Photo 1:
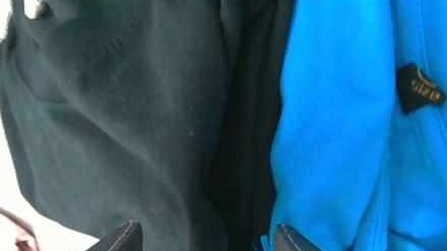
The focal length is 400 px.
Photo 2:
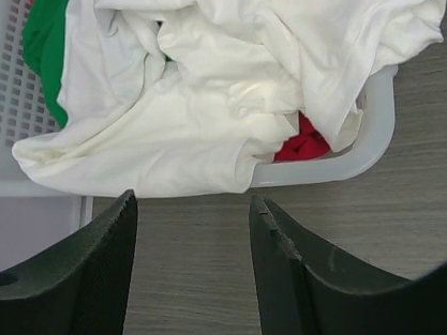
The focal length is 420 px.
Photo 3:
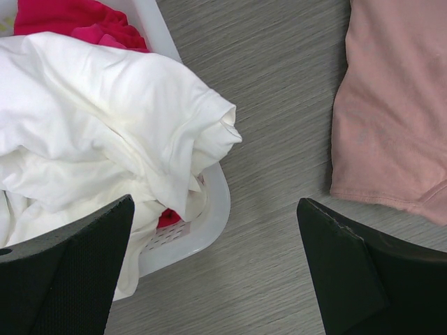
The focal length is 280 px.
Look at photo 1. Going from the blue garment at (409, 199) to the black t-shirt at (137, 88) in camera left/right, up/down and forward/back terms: 0.106 m to the left, 0.043 m up and 0.003 m back.
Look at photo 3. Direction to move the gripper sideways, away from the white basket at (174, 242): right.
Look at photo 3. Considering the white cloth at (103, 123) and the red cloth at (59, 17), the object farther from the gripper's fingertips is the red cloth.
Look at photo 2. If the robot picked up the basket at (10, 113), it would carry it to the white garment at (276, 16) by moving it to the right in the frame.
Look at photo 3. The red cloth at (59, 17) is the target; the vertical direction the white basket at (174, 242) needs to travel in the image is up.
